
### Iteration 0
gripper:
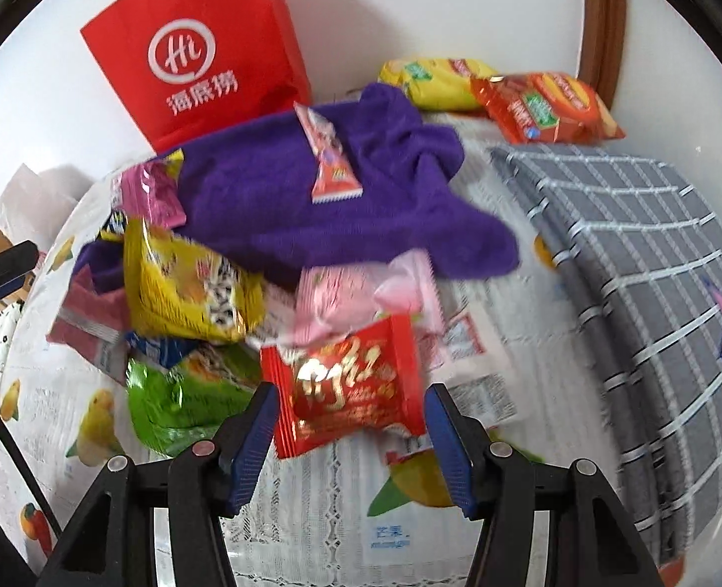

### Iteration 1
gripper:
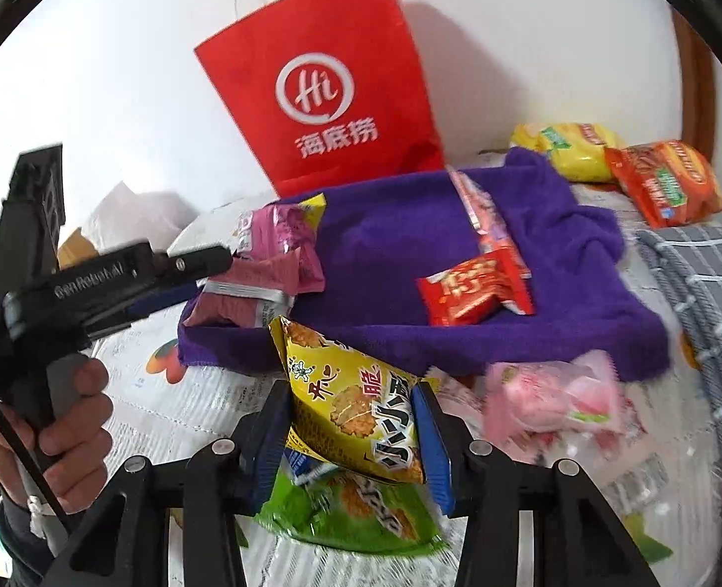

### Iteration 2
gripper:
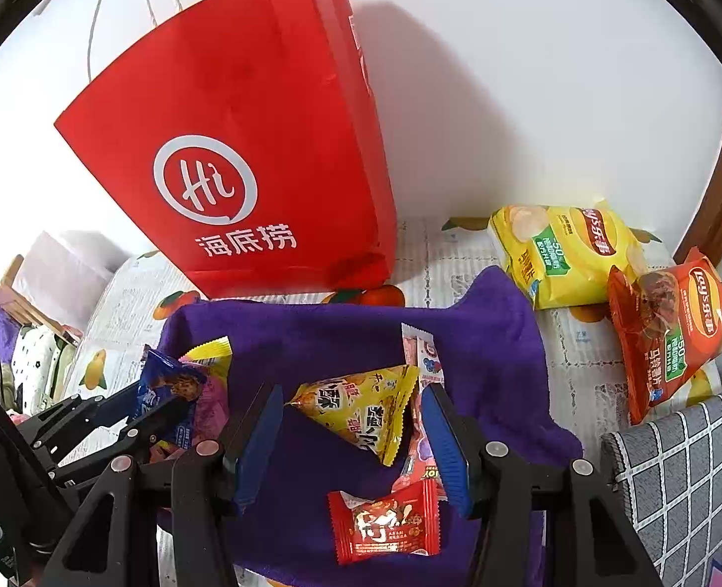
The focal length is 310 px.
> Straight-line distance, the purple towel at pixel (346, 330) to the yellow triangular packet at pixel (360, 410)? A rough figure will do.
8 centimetres
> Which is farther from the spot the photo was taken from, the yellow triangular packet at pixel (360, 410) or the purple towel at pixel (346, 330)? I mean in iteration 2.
the purple towel
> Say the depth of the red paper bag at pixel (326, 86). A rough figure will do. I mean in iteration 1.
27 centimetres
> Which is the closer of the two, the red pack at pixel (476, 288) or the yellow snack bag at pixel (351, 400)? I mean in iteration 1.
the yellow snack bag
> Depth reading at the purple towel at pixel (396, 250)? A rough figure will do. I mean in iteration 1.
27 centimetres
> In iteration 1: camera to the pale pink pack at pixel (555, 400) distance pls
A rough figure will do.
12 centimetres
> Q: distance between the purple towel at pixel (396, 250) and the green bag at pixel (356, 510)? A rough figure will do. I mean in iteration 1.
21 centimetres
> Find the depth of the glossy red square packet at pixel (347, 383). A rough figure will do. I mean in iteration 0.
12 centimetres
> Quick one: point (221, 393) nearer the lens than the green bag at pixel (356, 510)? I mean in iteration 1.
nope
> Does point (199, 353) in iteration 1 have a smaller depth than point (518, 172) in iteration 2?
yep
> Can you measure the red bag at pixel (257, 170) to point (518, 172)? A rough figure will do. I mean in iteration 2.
26 centimetres
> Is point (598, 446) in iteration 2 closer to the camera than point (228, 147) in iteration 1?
yep
